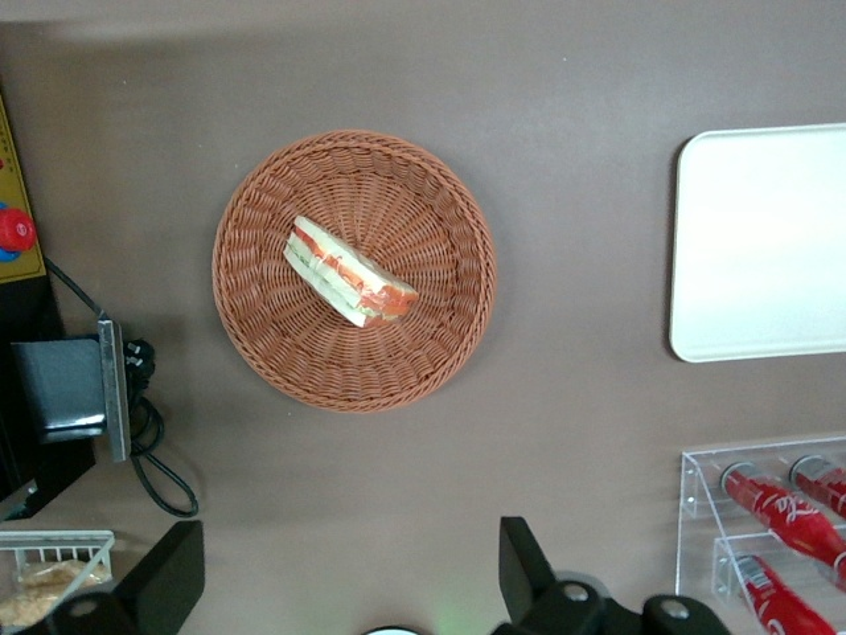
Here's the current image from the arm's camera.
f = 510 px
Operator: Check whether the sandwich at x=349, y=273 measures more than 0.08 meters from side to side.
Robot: no
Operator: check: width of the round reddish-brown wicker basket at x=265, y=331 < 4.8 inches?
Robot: no
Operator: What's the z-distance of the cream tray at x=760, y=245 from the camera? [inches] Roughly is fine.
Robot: Around 23 inches.
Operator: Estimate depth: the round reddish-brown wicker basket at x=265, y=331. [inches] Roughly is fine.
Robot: 22 inches, roughly.
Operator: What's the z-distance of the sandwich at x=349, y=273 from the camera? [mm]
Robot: The sandwich at x=349, y=273 sits about 481 millimeters away.
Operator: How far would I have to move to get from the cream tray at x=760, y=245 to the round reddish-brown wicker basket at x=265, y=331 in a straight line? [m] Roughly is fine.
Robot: 0.58 meters or so.
